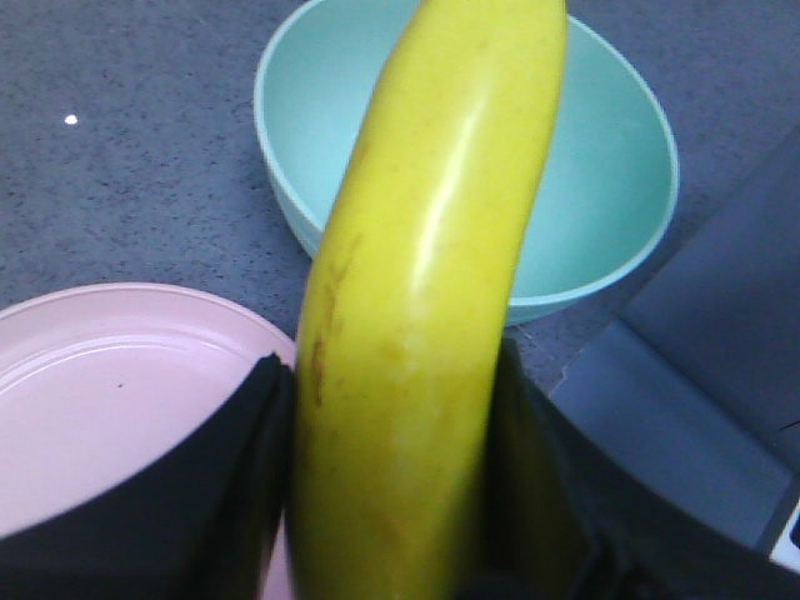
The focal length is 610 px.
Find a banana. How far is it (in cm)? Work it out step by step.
Location: (413, 275)
Endpoints: (309, 278), (504, 312)
Apparent span = √((504 - 309)² + (312 - 278)²) = 198 px
Actual span ≈ 3.7 cm
Distance = focal length · actual span / apparent span = 610 · 3.7 / 198 = 11.4 cm
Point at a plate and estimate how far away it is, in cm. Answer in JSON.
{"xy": [115, 369], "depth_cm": 27.7}
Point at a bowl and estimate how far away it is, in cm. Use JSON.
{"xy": [606, 194], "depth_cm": 31.5}
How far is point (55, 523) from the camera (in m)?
0.07
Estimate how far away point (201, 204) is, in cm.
33.5
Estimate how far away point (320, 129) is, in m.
0.33
